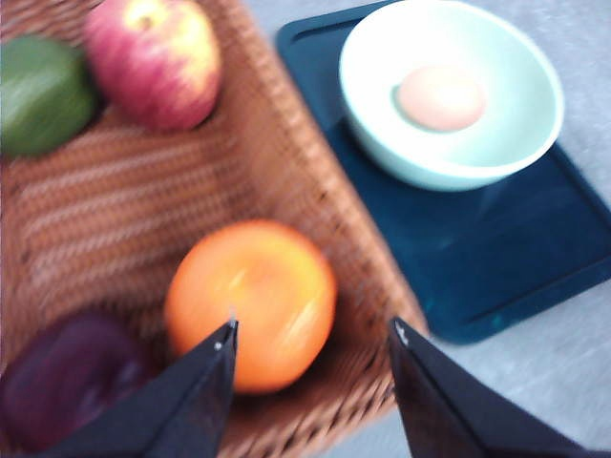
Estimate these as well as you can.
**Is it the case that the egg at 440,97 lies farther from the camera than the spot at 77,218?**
yes

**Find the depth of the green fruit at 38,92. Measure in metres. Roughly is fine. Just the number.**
0.23

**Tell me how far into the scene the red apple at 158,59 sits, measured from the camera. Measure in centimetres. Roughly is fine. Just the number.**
23

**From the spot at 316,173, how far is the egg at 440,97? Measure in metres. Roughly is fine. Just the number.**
0.15

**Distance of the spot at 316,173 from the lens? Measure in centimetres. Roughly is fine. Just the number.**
22

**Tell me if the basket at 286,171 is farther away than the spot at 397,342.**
yes

